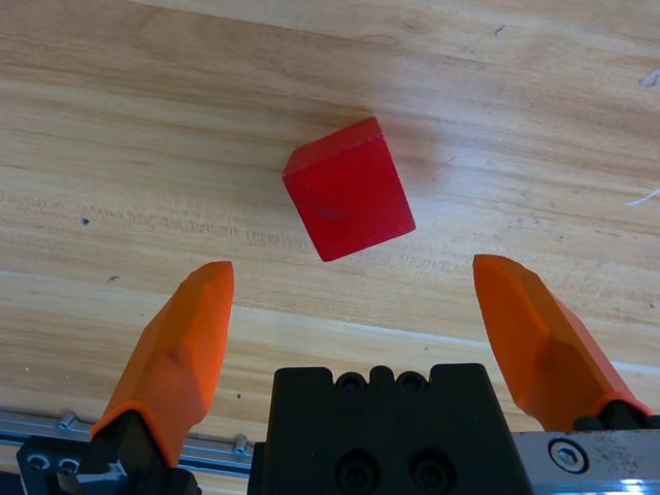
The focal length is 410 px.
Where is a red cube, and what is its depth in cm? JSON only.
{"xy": [342, 183], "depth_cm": 14.9}
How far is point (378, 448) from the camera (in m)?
0.064
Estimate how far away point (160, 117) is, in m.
0.181
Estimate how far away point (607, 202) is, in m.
0.190
